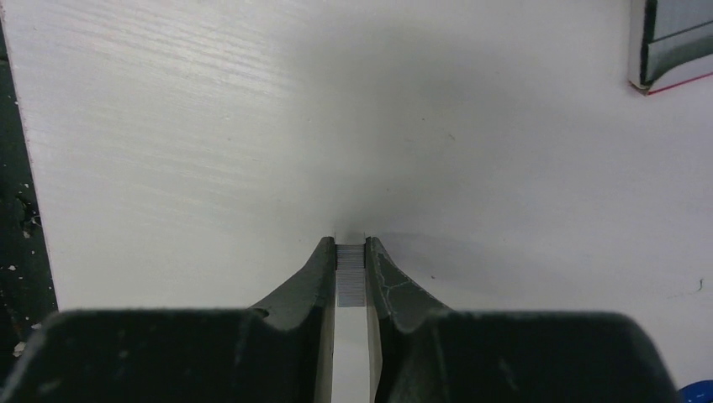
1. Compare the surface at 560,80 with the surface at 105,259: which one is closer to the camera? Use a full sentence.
In the comparison between the surface at 560,80 and the surface at 105,259, the closer to the camera is the surface at 560,80.
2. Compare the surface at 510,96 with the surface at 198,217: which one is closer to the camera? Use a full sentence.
In the comparison between the surface at 510,96 and the surface at 198,217, the closer to the camera is the surface at 510,96.
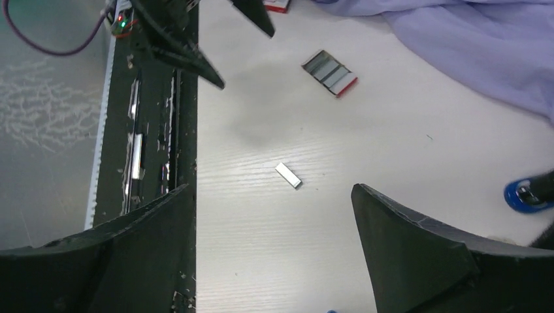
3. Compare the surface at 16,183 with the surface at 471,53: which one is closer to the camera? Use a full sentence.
In the comparison between the surface at 16,183 and the surface at 471,53, the closer to the camera is the surface at 471,53.
